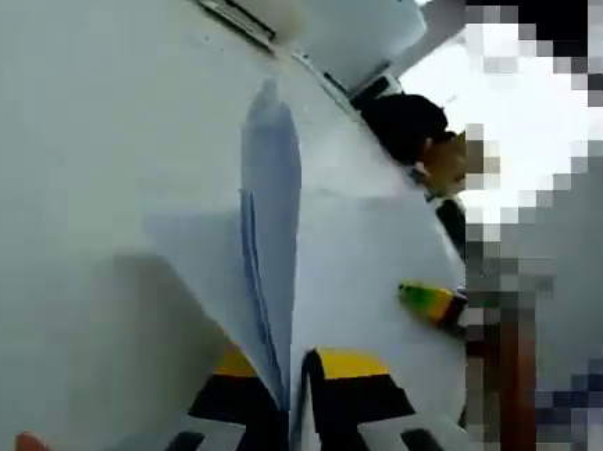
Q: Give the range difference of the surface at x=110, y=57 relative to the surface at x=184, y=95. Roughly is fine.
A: -0.06 meters
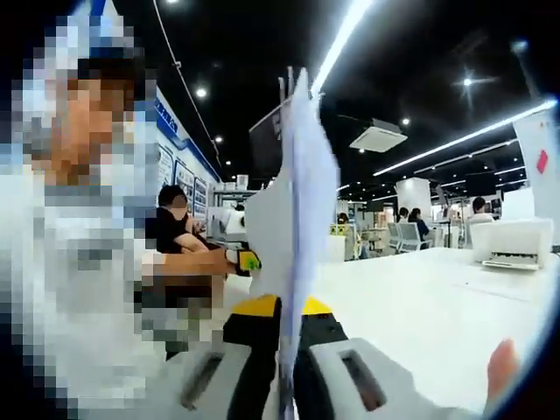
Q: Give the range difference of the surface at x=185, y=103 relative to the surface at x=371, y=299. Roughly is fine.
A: 2.00 meters
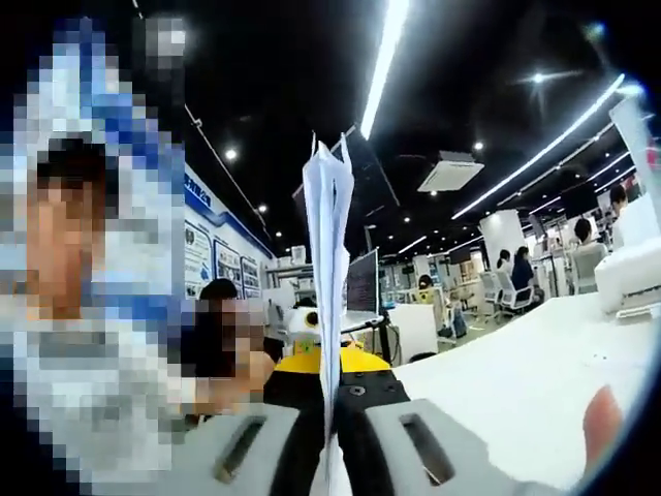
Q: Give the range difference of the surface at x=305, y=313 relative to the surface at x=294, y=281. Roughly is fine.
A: -4.64 meters
